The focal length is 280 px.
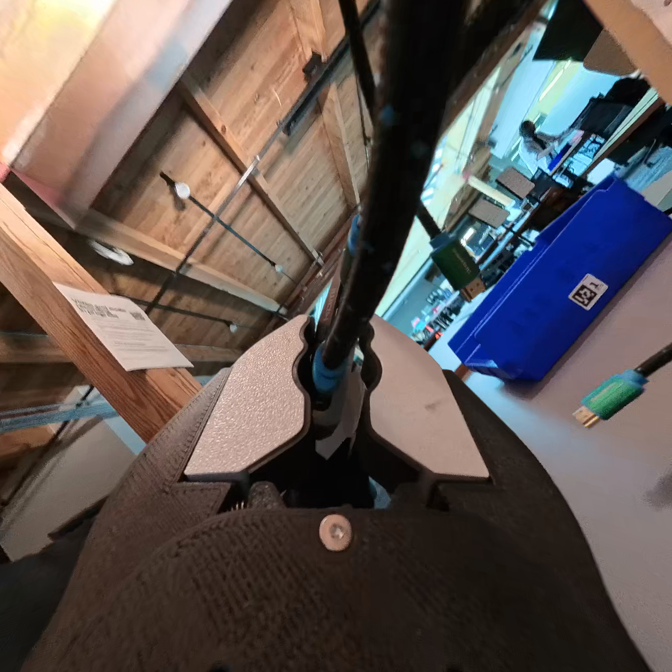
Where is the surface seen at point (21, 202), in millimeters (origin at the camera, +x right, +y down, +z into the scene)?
(-1844, -784, 1655)

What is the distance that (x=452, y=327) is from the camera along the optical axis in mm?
1668

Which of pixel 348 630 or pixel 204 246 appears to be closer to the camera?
pixel 348 630

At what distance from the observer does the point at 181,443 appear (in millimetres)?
69

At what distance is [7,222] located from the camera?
3.608 feet

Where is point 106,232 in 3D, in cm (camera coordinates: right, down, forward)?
(-176.2, -79.3, 216.2)

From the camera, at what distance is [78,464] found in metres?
3.05

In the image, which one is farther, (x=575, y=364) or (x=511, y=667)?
(x=575, y=364)

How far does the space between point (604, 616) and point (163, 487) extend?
0.08m

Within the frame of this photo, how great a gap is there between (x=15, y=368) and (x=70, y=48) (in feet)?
9.11

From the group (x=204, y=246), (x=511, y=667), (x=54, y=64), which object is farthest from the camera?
(x=204, y=246)

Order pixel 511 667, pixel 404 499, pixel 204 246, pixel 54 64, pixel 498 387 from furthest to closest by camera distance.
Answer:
pixel 204 246, pixel 54 64, pixel 498 387, pixel 404 499, pixel 511 667

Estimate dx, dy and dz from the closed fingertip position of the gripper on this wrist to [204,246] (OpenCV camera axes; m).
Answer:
(-1.589, -1.070, 3.255)

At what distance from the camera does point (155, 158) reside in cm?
237.8

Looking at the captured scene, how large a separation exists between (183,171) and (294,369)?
10.792 feet

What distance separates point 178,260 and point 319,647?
11.027 ft

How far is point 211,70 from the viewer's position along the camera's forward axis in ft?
7.45

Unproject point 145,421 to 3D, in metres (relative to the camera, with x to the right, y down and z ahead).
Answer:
(-0.593, 0.268, 0.879)

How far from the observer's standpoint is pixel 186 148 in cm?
252.2

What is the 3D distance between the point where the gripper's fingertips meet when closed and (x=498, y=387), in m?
0.45

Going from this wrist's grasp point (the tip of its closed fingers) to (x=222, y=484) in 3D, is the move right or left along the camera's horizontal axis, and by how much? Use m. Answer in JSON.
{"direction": "left", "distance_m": 0.025}

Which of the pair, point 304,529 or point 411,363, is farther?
point 411,363

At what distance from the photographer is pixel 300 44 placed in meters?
2.74

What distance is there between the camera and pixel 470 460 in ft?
0.22

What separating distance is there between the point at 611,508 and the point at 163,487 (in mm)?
261

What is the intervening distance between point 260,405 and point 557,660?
0.07 m

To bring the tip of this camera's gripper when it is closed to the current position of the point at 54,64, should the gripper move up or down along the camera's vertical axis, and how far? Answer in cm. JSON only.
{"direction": "up", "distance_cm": 122.2}
